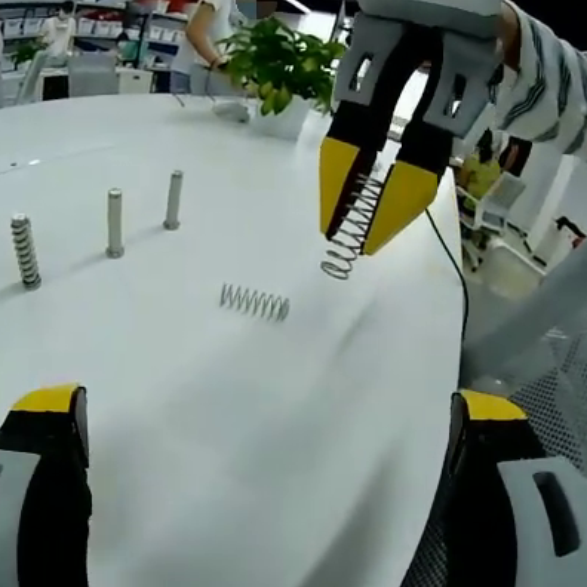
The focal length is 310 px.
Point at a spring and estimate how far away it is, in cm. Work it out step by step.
Position in the image: (255, 303)
Endpoints: (221, 294), (288, 311)
Span in the image = √((288 − 221)² + (311 − 294)²) = 69 px
Real span ≈ 5.3 cm
Depth = focal length × real span ÷ span in the image = 310 × 5.3 ÷ 69 = 23.8 cm
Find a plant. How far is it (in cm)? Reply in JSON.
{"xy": [280, 62], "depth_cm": 68.1}
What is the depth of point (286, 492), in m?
0.124
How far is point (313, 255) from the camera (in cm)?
32.9
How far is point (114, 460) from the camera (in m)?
0.114
